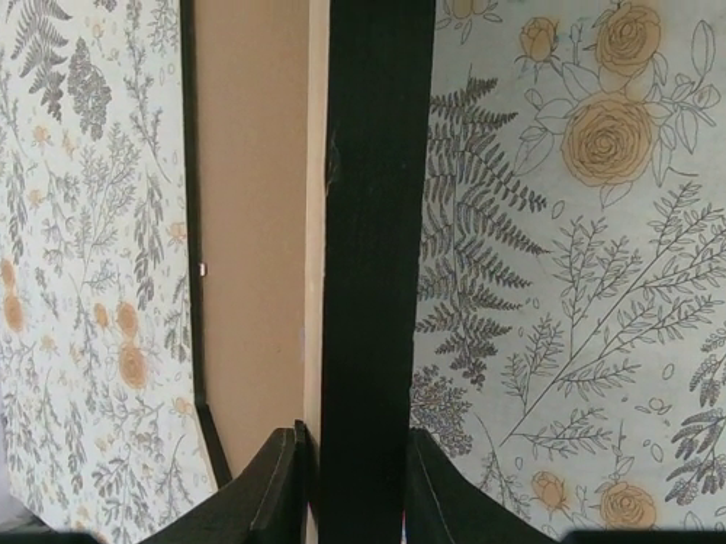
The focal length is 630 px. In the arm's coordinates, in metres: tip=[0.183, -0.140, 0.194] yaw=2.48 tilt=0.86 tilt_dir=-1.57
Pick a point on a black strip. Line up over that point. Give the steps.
Black strip: at (353, 467)
Where the gripper would land: (589, 322)
Gap right in the picture ≈ 0.013 m, ignoring height (the point only appears left of the landing spot because of the viewpoint)
Gap up in the picture ≈ 0.001 m
Picture right, in the arm's axes = (cos(yaw), sin(yaw)) = (cos(2.48), sin(2.48)) = (-0.789, 0.614)
Picture up, in the arm's axes = (-sin(yaw), cos(yaw)) = (-0.614, -0.789)
Move = gap right × picture right + gap up × picture up = 0.013 × (-0.789, 0.614) + 0.001 × (-0.614, -0.789) = (-0.011, 0.007) m
Target = tip + move = (0.183, -0.140) + (-0.011, 0.007) = (0.172, -0.133) m
Distance to move = √((-0.011)² + 0.007²) = 0.013 m
Lined up to begin with (within 0.02 m)? 0.013 < 0.02, so yes
